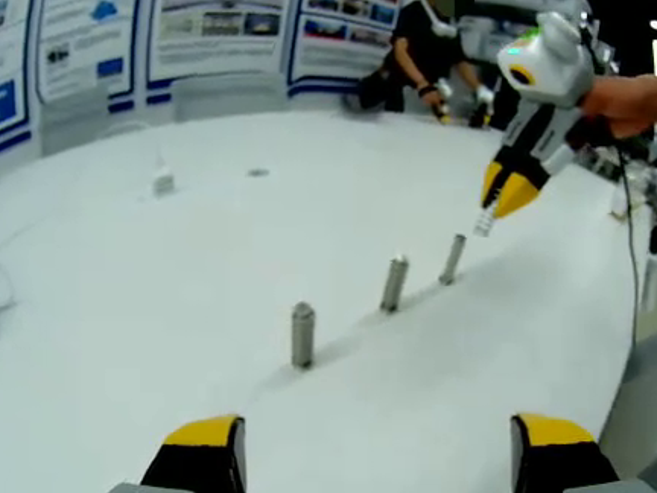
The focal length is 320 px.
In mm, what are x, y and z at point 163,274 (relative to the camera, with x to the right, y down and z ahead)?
(-174, 26, 307)

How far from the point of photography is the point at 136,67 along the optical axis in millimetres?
1508

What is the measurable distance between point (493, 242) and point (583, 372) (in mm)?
239

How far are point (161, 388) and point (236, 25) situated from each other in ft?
7.322

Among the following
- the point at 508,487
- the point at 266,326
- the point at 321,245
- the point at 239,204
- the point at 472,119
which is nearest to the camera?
the point at 508,487

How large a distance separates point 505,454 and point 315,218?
0.349 m

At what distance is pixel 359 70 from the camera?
240.3cm

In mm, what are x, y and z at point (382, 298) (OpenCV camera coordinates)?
(52, 50, 304)

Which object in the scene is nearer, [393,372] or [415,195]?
[393,372]

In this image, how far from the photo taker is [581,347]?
0.253m

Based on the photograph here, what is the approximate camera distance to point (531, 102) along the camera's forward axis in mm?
252

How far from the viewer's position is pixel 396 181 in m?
0.583

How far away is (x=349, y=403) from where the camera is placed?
0.678 feet

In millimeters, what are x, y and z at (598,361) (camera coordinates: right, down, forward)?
(280, 118, 235)

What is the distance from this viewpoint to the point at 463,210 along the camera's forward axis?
50.9cm

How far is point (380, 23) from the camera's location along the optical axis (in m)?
2.218

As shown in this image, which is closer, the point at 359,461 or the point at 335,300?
the point at 359,461

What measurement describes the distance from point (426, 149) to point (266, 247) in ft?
2.132

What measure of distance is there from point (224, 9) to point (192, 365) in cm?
220.5

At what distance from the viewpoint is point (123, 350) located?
0.727 feet

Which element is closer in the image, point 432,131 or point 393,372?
point 393,372

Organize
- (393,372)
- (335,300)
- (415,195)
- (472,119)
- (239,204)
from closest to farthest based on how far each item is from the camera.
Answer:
(393,372) < (335,300) < (239,204) < (415,195) < (472,119)

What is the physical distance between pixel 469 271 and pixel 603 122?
234 mm
